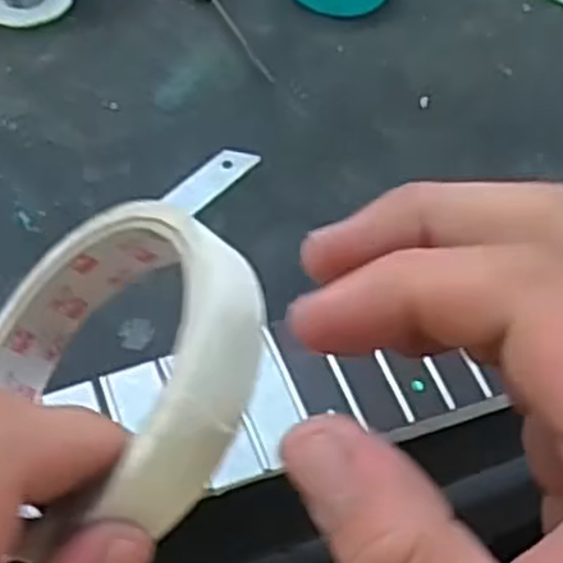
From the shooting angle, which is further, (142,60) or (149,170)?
(142,60)

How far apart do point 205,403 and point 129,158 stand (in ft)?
0.869

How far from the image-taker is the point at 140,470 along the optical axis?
0.173 meters

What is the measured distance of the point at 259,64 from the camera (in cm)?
46.4

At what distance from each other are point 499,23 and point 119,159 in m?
0.234

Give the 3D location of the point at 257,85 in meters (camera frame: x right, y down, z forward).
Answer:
(-0.012, -0.103, 0.456)

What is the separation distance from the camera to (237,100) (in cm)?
44.9

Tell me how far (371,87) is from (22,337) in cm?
27.9

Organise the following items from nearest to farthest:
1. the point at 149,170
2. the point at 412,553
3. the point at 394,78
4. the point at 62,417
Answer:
the point at 412,553 < the point at 62,417 < the point at 149,170 < the point at 394,78

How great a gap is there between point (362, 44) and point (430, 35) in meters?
0.041

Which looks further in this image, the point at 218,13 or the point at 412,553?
the point at 218,13

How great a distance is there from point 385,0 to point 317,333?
1.244 feet

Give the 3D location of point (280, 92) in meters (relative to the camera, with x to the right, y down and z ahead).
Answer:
(0.000, -0.099, 0.454)

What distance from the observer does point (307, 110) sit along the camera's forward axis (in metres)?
0.449

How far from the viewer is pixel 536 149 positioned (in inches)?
17.08

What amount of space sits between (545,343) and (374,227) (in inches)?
1.96

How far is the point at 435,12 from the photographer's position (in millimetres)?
499

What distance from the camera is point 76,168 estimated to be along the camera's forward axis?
41.8 cm

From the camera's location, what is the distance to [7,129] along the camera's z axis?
1.440 ft

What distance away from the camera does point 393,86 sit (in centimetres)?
46.2

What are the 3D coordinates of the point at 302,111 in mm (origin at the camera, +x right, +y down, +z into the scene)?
(11, -88, 448)

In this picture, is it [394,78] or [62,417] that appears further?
[394,78]

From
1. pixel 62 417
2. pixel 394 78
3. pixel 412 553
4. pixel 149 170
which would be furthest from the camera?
pixel 394 78
